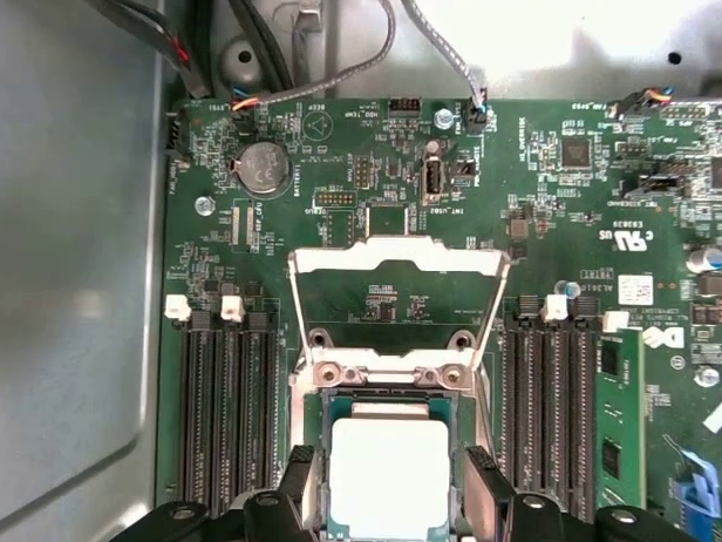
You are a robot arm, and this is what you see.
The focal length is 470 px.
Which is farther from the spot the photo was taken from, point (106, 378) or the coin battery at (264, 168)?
The coin battery at (264, 168) is further away.

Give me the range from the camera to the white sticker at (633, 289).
7.0in or so.

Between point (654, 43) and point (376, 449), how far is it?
I get 8.1in.

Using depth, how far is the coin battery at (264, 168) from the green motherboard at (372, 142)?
Around 1.7in.

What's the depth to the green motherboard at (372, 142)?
Close to 7.3in.

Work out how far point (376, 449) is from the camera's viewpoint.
The depth is 6.6in.

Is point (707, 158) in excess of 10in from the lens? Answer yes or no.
No.

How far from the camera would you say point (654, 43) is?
That's 7.9in.

